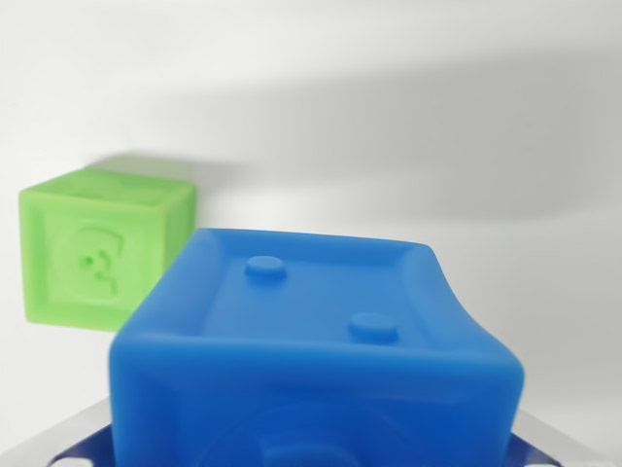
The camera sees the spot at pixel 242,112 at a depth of 22.9 cm.
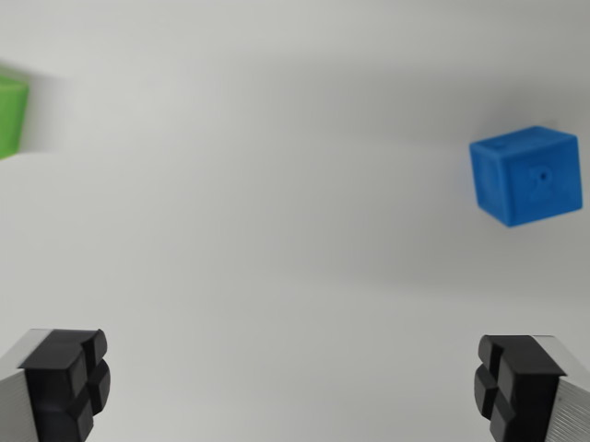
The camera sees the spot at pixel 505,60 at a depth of 35.2 cm.
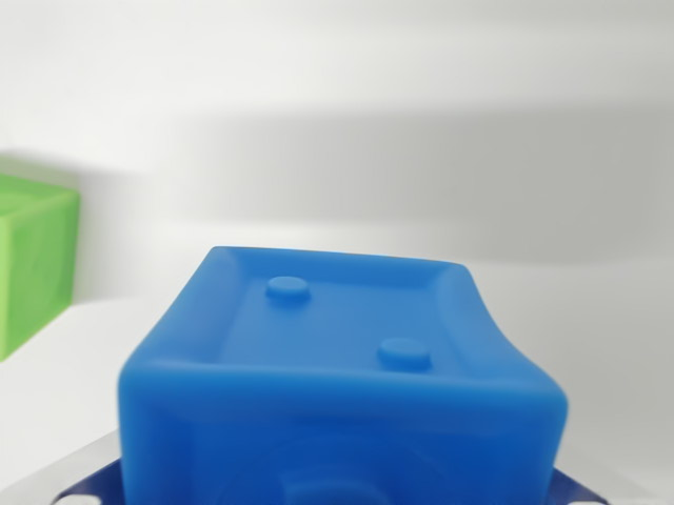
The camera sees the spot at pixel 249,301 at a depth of 8.8 cm.
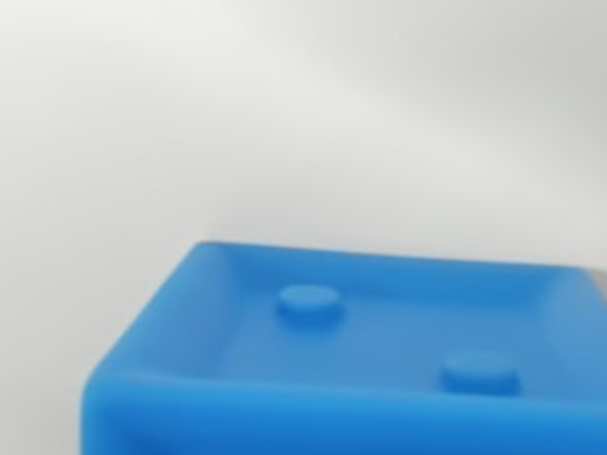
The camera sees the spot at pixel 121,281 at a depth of 14.1 cm.
